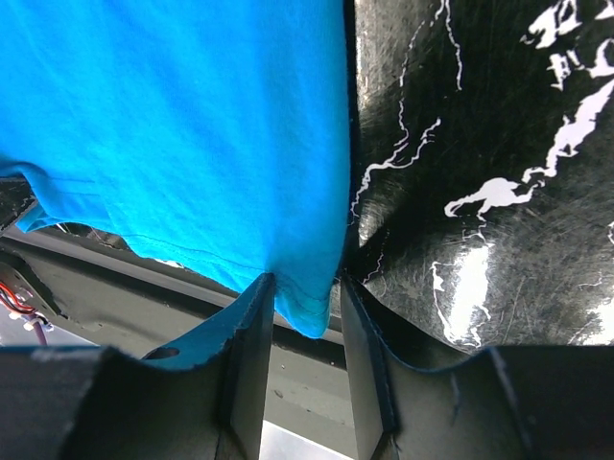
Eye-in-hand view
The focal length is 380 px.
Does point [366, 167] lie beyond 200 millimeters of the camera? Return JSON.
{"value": false}

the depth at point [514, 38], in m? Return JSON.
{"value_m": 0.08}

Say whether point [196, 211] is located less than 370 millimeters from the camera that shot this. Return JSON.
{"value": true}

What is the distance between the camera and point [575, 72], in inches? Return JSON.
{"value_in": 3}

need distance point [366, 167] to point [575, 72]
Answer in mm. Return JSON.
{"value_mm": 54}

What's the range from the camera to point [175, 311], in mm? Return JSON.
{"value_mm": 239}

